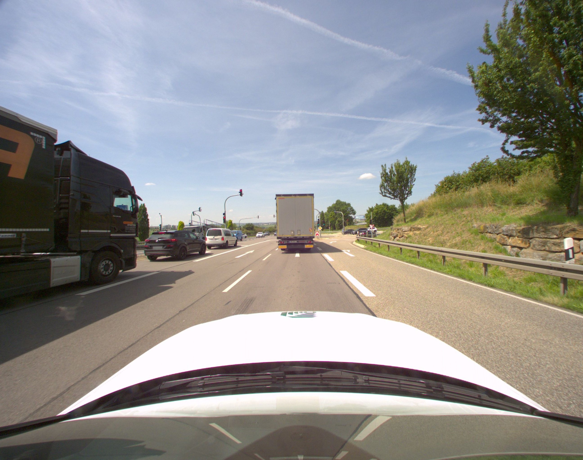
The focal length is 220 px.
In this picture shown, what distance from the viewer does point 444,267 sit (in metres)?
7.96

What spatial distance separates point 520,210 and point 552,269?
22.2ft

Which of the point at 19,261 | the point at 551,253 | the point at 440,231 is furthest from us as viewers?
the point at 440,231

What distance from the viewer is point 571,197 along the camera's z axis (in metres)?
8.15

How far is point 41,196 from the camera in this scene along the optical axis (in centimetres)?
486

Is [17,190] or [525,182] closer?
[17,190]

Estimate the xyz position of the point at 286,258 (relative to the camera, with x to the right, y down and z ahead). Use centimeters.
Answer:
(-51, 164, 1235)

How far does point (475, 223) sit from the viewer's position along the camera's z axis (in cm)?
1137

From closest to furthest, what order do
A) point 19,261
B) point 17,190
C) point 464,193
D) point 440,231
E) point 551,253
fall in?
1. point 17,190
2. point 19,261
3. point 551,253
4. point 440,231
5. point 464,193

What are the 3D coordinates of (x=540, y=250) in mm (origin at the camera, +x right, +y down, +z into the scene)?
(7924, 705, 7068)

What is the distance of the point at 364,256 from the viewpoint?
12560mm

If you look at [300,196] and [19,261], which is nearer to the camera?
[19,261]

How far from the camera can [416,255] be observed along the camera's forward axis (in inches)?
452

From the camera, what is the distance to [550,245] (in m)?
6.74

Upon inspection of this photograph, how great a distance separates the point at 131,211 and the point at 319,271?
275 inches

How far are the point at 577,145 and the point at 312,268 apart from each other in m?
9.10

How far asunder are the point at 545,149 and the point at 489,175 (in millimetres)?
9241

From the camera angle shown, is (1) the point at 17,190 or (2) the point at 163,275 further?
(2) the point at 163,275

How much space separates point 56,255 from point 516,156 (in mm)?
13972

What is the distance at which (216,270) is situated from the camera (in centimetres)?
870

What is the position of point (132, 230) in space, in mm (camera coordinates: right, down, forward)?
(-5771, 75, 7721)

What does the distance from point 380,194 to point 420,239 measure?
19.5 ft

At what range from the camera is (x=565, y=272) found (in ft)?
15.2
